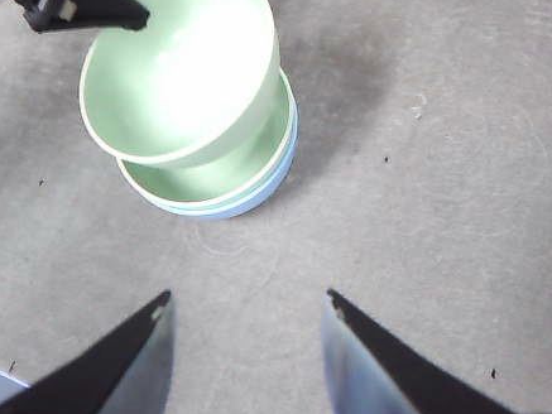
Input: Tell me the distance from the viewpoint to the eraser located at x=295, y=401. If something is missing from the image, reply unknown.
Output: unknown
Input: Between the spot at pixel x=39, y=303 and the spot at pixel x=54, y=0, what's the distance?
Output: 9.8 in
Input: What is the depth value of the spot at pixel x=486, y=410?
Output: 3.2 in
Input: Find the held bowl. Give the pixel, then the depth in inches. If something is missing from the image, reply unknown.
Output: x=178, y=65, 15.6 in
